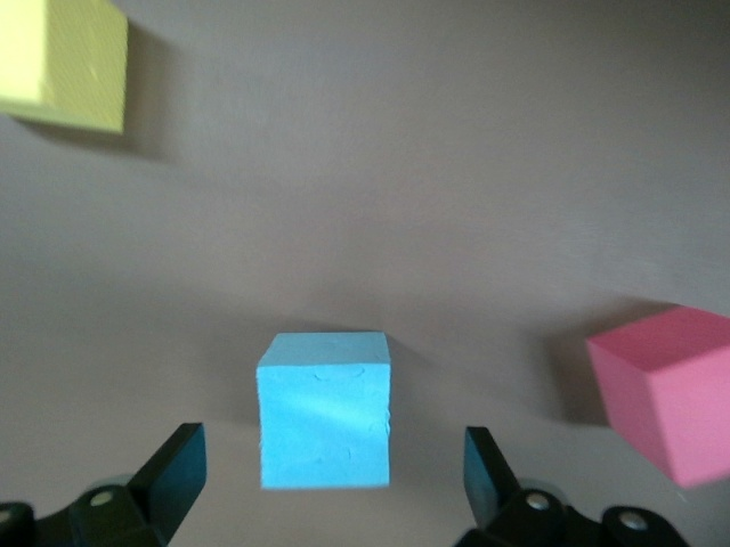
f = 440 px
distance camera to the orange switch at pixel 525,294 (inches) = Not found
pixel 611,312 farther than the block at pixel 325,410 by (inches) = 2.1
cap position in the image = Cap not visible
